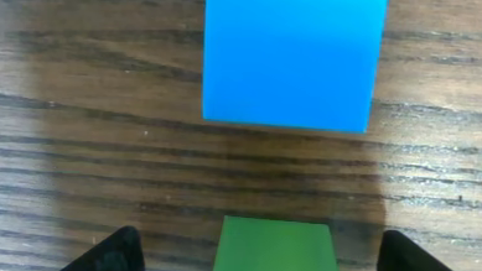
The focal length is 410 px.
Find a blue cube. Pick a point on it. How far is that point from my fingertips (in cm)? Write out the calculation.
Where the fingertips would meet: pixel (259, 250), depth ≈ 9.9 cm
Blue cube: pixel (294, 1), depth ≈ 5.7 cm
Ahead = object depth − fingertip depth = 5.7 − 9.9 = -4.2 cm
Right of the fingertips ≈ 0.5 cm
Down from the fingertips ≈ -4.8 cm
Total distance = √(ahead² + right² + down²) = √((-4.2)² + 0.5² + (-4.8)²) = 6.4 cm
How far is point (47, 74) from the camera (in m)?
0.09
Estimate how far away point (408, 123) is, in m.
0.09
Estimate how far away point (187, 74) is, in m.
0.09
